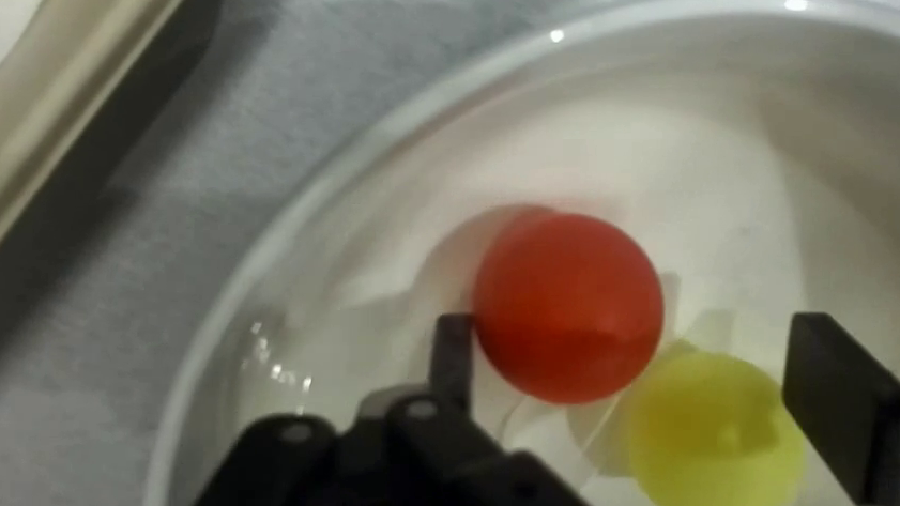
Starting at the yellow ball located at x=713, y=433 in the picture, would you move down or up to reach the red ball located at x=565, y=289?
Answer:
Up.
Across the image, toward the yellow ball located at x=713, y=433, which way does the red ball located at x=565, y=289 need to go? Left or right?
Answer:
Right.
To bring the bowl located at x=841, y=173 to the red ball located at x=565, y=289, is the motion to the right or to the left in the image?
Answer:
Left.
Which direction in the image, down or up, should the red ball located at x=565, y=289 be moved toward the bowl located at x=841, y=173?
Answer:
Up.
